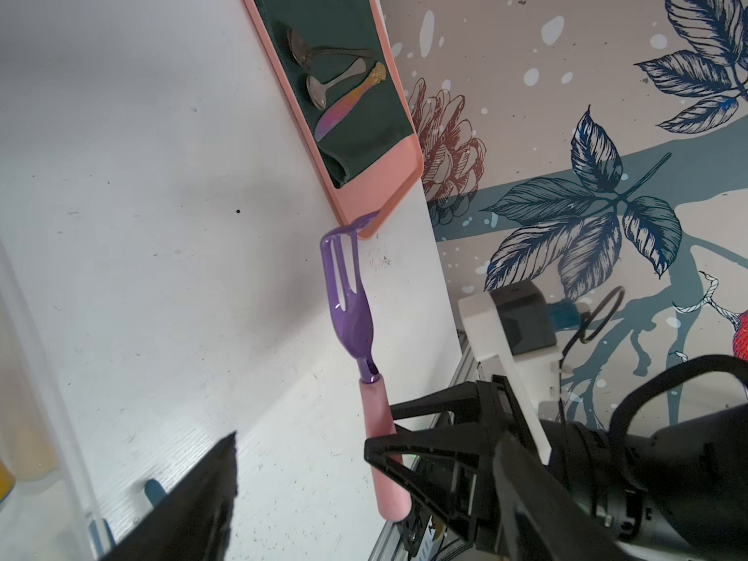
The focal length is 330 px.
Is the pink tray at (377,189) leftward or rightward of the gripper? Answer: right
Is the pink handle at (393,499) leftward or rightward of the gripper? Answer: right
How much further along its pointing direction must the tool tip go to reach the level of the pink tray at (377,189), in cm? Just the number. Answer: 40.8
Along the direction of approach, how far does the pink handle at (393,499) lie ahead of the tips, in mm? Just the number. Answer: 58
